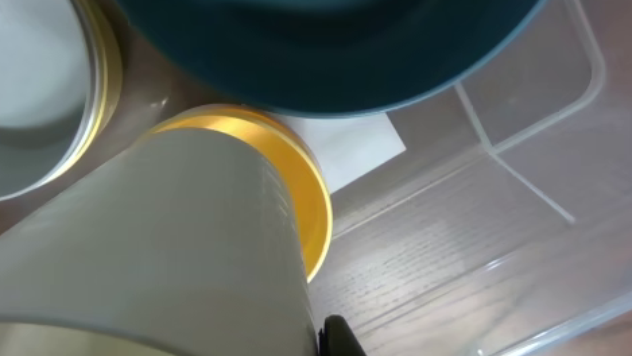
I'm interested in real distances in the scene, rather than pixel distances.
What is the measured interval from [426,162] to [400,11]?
0.303ft

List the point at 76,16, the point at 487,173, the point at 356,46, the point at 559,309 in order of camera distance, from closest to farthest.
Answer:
1. the point at 76,16
2. the point at 356,46
3. the point at 487,173
4. the point at 559,309

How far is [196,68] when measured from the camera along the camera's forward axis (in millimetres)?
152

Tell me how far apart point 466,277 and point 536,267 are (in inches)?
1.72

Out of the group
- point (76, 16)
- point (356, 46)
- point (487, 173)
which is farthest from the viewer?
point (487, 173)

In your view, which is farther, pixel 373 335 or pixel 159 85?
pixel 373 335

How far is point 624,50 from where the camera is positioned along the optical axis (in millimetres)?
245

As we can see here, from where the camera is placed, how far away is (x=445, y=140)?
0.26 metres

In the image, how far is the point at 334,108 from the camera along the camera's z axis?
0.15 meters

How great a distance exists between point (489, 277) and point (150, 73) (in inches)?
9.38

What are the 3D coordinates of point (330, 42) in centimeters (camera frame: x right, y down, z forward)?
(0.7, -6.3, 20.6)

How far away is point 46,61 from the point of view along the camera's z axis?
220 millimetres

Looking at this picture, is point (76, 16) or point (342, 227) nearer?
point (76, 16)

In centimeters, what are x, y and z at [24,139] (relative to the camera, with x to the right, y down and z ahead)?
(-15.4, -2.0, 22.6)

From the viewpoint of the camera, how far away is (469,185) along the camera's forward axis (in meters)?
0.26

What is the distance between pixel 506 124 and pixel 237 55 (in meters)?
0.16

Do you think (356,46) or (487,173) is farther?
(487,173)

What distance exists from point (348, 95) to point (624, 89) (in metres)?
0.18

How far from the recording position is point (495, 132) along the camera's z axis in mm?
254

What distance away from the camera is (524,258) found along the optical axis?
0.898 feet

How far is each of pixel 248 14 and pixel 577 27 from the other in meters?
0.18

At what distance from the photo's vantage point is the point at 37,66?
0.22 m

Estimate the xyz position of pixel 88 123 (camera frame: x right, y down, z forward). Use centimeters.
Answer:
(-9.9, -2.4, 18.8)
